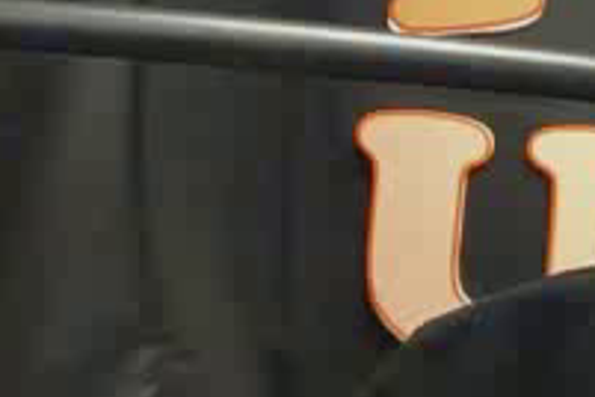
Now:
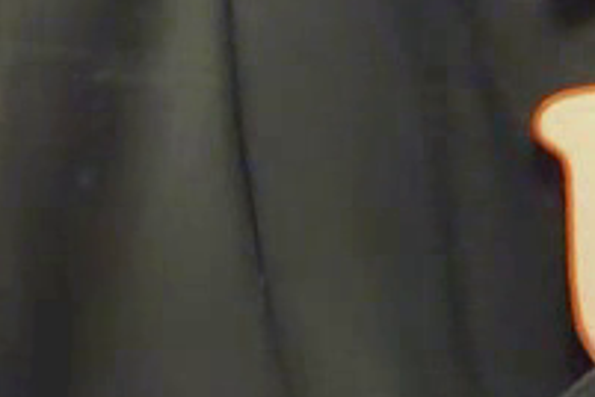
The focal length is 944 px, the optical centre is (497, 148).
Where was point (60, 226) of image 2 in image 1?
out of view
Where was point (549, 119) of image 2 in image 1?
[367, 130]
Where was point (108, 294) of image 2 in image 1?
[13, 229]
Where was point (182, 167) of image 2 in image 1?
[80, 136]
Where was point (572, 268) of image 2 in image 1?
[369, 244]
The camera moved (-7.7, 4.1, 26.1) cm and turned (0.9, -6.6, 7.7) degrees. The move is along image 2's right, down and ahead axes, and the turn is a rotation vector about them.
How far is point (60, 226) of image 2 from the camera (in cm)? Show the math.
Same point in image 1: out of view, so can't triangulate
Depth by eye ≈ 70.7 cm
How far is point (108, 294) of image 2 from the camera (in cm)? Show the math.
Same point in image 1: (13, 229)
Lens distortion: too large to triangulate
Depth by eye ≈ 74.5 cm
